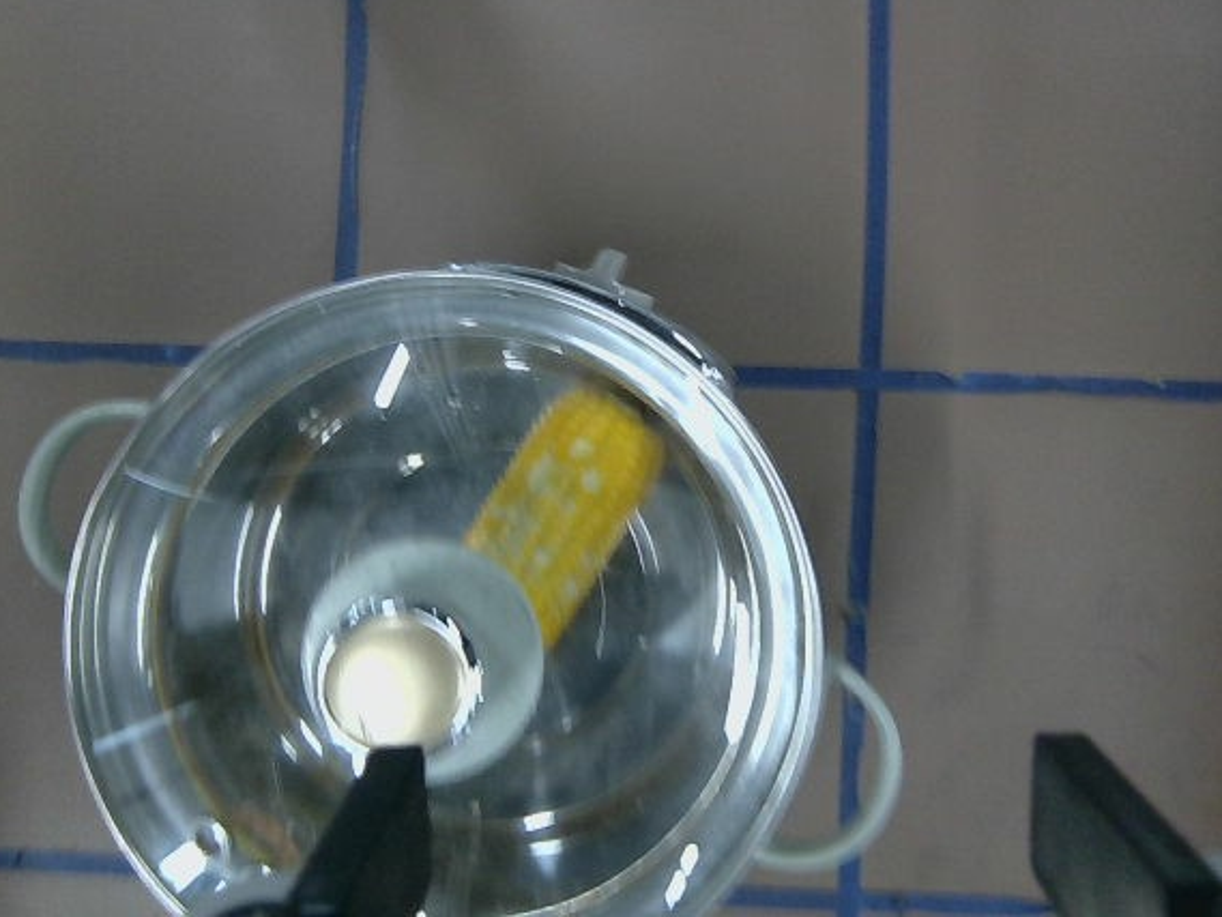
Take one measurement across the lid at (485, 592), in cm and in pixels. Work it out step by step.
Actual size ≈ 24.0 cm
Edge pixels: (69, 596), (812, 589)
Apparent size = sqrt((812 - 69)^2 + (596 - 589)^2) = 743 px
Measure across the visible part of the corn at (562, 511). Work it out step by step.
Actual size ≈ 5.0 cm
Edge pixels: (504, 475), (617, 545)
Apparent size = sqrt((617 - 504)^2 + (545 - 475)^2) = 133 px
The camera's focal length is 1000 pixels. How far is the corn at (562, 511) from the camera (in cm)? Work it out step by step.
Depth = focal length * actual size / apparent size = 1000 * 5.0 / 133 = 37.6 cm
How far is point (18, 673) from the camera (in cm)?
46.6
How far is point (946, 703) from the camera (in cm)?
45.4
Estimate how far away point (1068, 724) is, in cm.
45.2
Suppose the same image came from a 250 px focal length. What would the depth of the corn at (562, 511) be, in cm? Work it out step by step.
Depth = focal length * actual size / apparent size = 250 * 5.0 / 133 = 9.4 cm
